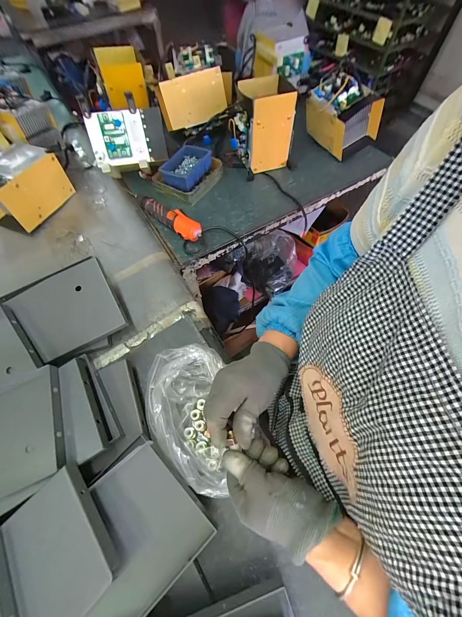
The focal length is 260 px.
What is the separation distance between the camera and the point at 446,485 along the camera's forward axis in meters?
0.147

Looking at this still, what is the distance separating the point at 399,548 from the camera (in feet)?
0.535

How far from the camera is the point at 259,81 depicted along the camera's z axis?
0.787 meters

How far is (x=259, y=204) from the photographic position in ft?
2.474

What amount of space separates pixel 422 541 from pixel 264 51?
5.489 feet

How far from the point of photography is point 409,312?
0.185m

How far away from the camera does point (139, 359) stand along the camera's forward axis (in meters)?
0.528

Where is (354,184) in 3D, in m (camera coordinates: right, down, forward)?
(0.378, -0.381, 0.795)

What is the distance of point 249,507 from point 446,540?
0.194 m

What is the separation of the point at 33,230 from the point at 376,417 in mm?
929

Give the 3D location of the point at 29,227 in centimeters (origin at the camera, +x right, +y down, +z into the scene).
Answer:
(-57.6, -23.3, 74.1)

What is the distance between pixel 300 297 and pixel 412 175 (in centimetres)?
19.4

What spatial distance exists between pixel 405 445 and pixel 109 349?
0.528 meters

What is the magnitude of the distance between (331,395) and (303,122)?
0.901 meters

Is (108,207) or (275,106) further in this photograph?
(108,207)

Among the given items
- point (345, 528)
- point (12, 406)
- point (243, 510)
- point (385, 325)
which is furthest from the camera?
point (12, 406)

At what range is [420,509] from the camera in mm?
151

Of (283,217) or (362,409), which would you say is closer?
(362,409)

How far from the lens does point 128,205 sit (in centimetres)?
76.9

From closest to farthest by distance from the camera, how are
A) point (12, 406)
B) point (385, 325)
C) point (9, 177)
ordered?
point (385, 325), point (12, 406), point (9, 177)

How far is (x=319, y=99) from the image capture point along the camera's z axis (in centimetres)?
79.7

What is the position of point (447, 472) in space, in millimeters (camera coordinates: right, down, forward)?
(124, 93, 147)

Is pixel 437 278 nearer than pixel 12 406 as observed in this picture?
Yes
